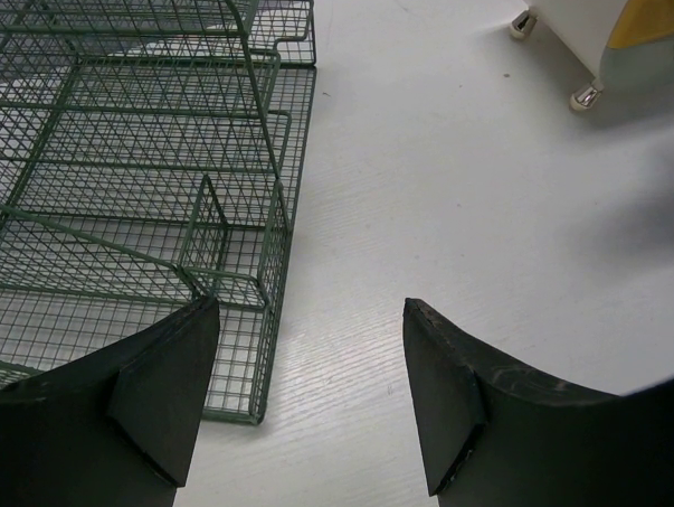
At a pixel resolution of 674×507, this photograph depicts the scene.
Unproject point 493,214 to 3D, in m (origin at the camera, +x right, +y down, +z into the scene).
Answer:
(0.149, -0.037, 0.421)

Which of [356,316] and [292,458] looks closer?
[292,458]

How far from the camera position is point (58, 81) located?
20.54 inches

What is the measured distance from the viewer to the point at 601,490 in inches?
1.87

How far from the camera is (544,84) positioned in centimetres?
49.1

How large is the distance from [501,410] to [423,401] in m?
0.05

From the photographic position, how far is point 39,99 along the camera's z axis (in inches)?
12.48

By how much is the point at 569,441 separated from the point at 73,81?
2.043ft

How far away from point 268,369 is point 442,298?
16.1 cm

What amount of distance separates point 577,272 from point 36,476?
1.373 feet

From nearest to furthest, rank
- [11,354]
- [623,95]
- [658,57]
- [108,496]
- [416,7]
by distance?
[108,496] → [11,354] → [658,57] → [623,95] → [416,7]

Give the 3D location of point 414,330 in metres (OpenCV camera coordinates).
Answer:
(0.023, 0.023, 0.129)

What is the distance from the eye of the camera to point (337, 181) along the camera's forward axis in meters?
0.45

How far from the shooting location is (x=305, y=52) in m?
0.53

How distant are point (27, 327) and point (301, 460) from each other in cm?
27.6

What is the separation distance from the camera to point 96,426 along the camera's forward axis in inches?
2.78

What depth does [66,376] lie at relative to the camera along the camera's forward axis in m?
0.08

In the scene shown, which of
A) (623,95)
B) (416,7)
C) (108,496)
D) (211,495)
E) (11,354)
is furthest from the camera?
(416,7)

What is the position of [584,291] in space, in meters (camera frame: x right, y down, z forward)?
(0.214, 0.033, 0.383)

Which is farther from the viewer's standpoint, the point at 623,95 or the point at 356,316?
the point at 623,95

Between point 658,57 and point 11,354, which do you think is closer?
point 11,354

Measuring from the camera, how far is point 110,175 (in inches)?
17.75

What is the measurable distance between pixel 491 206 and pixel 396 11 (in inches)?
11.82
